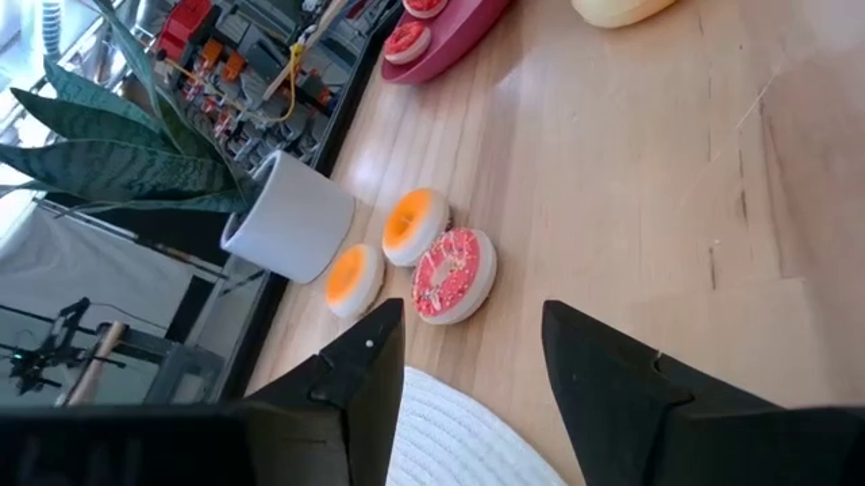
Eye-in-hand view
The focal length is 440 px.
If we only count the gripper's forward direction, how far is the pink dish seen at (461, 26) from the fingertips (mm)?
259 mm
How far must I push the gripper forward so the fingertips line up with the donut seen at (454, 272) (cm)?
8.7 cm
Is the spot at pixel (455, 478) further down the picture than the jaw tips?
yes
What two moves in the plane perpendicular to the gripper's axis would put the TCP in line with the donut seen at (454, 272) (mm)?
left by 2 mm, down by 23 mm
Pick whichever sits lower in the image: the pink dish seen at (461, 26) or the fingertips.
the fingertips
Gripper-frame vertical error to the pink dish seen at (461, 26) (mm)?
up by 99 mm
